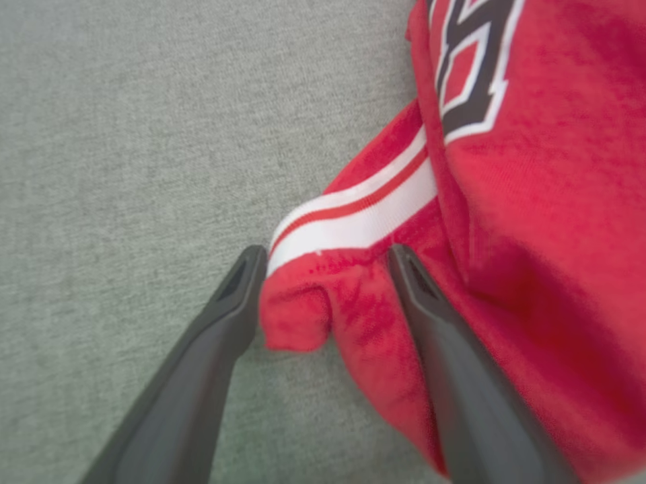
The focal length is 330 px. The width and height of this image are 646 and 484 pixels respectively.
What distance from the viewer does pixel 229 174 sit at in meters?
0.12

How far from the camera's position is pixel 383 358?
0.09 meters

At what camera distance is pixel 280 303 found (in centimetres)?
9.4

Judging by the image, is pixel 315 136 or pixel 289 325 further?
pixel 315 136

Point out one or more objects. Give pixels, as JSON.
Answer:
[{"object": "garment", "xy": [549, 235]}]

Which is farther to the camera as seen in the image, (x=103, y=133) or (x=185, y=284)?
(x=103, y=133)

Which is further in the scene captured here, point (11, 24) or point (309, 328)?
point (11, 24)

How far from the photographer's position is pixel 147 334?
0.10m

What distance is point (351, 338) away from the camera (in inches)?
3.53

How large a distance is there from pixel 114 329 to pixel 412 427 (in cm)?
8.9

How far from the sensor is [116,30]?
0.15 m

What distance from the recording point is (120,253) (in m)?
0.11

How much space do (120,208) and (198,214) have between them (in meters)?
0.03

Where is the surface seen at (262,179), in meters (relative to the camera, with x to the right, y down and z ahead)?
(-0.021, -0.021, 0.114)

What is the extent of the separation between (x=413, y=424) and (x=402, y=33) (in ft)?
0.47

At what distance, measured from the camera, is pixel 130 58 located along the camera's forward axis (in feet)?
0.46

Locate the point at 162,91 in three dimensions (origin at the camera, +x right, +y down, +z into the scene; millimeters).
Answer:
(-63, -60, 131)

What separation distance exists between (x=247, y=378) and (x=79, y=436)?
0.160 feet
